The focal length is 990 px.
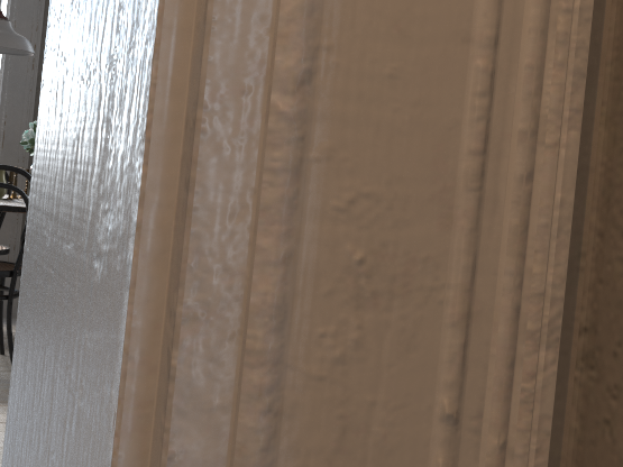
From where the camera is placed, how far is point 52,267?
2.12 ft

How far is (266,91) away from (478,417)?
7.4 inches

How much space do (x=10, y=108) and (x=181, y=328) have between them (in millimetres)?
5571

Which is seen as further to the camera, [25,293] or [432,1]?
[25,293]

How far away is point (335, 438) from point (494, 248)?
0.12m

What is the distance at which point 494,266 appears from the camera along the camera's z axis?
49 cm

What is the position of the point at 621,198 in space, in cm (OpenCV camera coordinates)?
(16, -2, 53)

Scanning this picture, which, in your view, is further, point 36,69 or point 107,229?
point 36,69

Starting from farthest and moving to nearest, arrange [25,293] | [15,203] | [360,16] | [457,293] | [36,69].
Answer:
[36,69] → [15,203] → [25,293] → [457,293] → [360,16]

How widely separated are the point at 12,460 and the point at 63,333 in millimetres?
196

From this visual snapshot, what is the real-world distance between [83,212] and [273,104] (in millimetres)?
177

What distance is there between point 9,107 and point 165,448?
18.3 ft

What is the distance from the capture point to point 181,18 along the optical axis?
1.44ft

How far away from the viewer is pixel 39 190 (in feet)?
2.39

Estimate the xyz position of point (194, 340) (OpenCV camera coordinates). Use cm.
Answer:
(-5, 5, 43)

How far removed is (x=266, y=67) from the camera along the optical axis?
435 millimetres

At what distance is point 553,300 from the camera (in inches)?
19.4

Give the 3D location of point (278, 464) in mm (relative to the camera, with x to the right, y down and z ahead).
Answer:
(-15, 102, 451)

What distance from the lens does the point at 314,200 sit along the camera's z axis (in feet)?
1.46

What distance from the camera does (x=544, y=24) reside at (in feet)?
1.58

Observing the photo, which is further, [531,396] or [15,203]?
[15,203]

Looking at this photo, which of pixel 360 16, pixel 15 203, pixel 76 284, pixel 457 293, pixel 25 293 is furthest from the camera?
pixel 15 203

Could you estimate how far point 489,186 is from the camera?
1.58 ft
